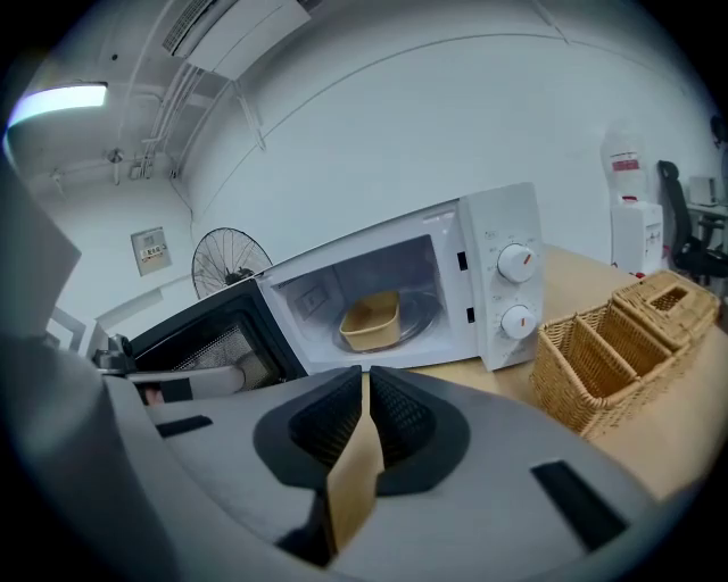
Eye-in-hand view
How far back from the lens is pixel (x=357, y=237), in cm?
approx. 22.2 cm
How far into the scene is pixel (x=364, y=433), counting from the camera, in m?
approx. 0.209 m
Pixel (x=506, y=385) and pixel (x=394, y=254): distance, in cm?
approx. 40.4 cm
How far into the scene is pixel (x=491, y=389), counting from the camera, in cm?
approx. 19.6 cm
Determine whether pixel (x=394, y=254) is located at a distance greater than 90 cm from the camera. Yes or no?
no
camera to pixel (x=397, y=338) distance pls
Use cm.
approx. 30.0 cm
